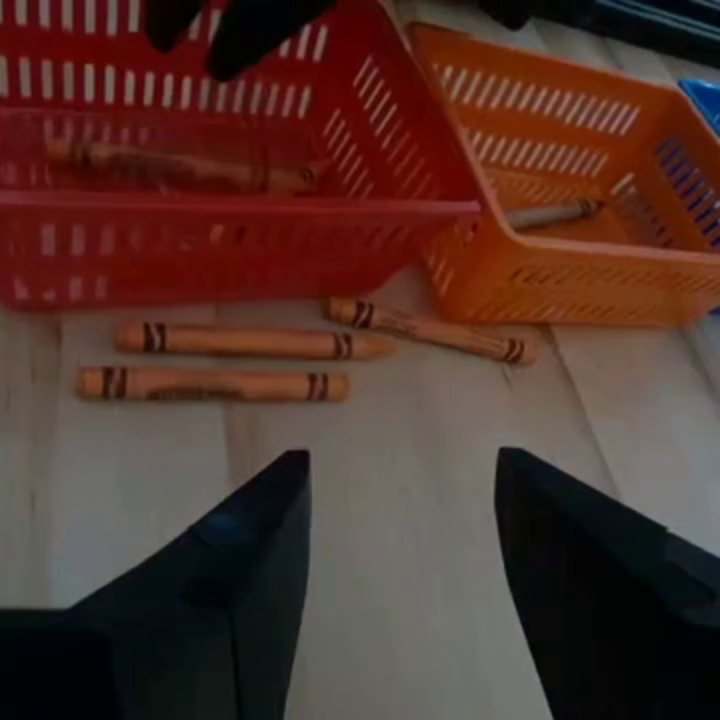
Panning which way, left or right, would bring the red basket near (x=37, y=71) through the centre of the view before it exits?
A: right
B: left
B: left

If this picture were projected onto a translucent screen, which side would the red basket near (x=37, y=71) be on for someone watching from behind it: right or left?
A: right
B: left
A: right

Suppose the lens faces south horizontally: is the orange crayon near (x=107, y=383) more to the east or west of the image centre?
A: west
B: east
B: east

